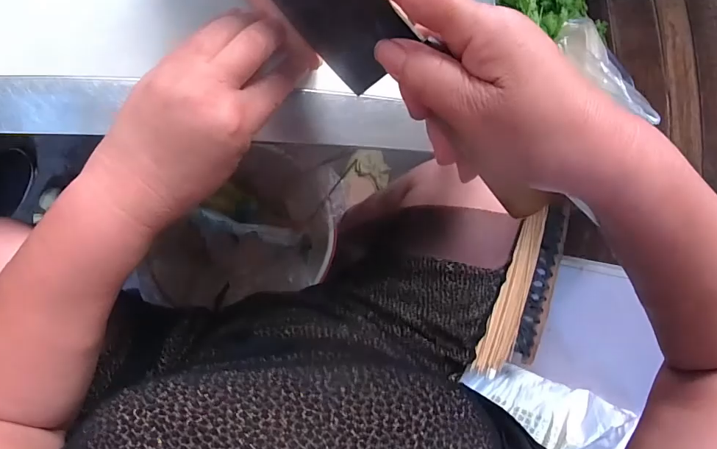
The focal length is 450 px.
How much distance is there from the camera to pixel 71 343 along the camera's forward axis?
22.1cm

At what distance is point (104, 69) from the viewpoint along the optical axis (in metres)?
0.238

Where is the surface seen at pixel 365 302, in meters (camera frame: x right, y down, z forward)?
(0.009, 0.084, 0.486)

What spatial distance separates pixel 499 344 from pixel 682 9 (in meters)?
0.784

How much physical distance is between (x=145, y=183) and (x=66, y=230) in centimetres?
5.2

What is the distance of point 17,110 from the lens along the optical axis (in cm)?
21.7

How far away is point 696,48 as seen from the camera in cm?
68.6

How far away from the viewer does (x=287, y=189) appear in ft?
2.161

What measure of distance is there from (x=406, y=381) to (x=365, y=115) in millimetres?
183

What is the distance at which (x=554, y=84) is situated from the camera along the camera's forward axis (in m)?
0.162

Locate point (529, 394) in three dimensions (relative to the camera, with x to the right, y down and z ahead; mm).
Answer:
(366, 356, 854)

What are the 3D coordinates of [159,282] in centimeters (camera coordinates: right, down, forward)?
(-23.9, 7.5, 51.1)

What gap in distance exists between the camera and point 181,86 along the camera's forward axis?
210 mm

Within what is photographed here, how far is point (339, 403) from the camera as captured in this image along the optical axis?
0.789 ft

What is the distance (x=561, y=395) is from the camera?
81.9 centimetres
